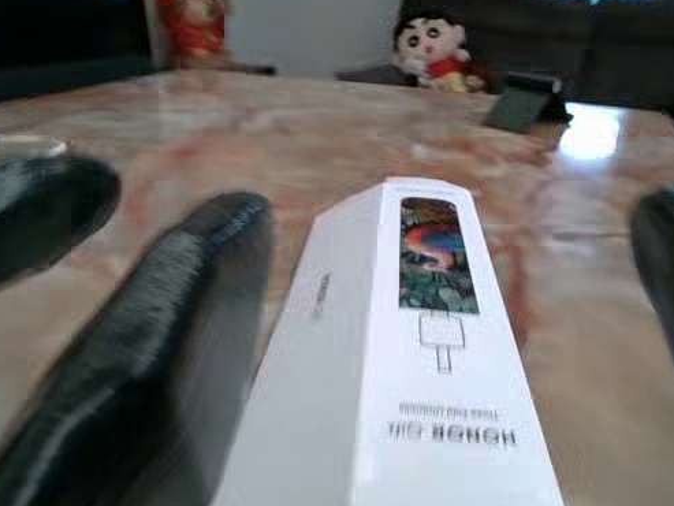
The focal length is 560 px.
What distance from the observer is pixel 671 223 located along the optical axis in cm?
8.3

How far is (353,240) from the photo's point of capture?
0.299 meters

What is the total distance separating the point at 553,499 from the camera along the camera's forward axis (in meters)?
0.140

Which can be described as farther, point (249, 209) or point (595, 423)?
point (595, 423)

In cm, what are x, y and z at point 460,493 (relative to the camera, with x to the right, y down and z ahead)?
(3.2, 6.2, 14.2)

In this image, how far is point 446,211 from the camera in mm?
318

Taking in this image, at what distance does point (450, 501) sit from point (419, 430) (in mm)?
26

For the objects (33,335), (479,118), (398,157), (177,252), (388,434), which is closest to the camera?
(177,252)

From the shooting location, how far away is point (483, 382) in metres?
0.182

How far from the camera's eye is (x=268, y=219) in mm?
99

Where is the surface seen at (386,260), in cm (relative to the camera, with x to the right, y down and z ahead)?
(2.3, 0.3, 26.1)

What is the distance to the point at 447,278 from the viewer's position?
9.61 inches

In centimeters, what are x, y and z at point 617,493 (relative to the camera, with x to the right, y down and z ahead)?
(9.3, 7.9, 17.7)

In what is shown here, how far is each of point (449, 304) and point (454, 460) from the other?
8.2 cm

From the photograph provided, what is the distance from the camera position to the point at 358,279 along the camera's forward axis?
9.92 inches

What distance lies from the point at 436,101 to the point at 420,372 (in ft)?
2.260

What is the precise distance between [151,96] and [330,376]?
0.731 meters

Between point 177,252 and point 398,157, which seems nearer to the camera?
point 177,252

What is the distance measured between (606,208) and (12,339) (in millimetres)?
397

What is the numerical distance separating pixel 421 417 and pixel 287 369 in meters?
0.064

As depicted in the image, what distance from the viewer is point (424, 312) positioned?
8.63 inches

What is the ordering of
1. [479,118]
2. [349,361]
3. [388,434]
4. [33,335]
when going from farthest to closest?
[479,118] → [33,335] → [349,361] → [388,434]

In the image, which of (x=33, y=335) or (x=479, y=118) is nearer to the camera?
(x=33, y=335)
